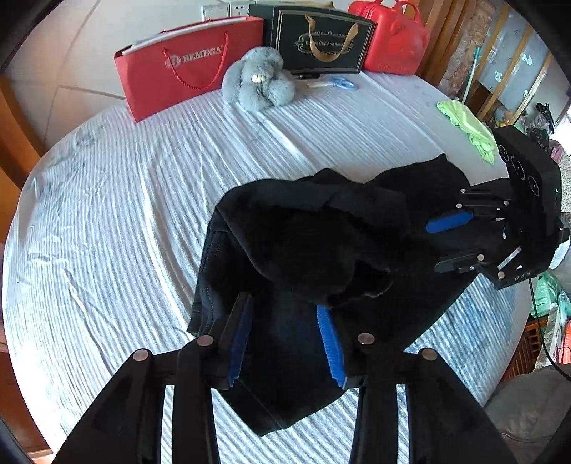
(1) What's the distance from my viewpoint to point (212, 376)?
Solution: 0.06 meters
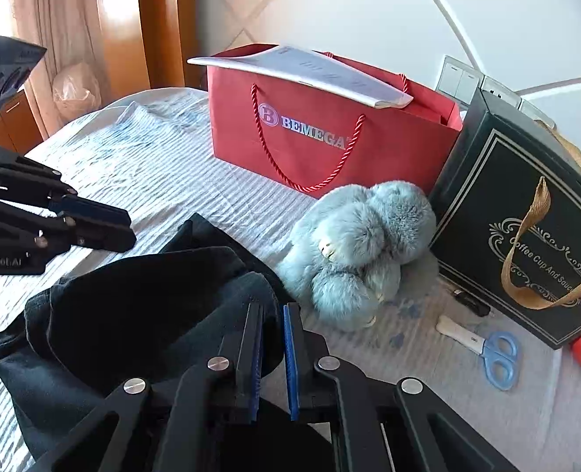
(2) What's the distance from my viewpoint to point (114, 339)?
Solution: 0.17 meters
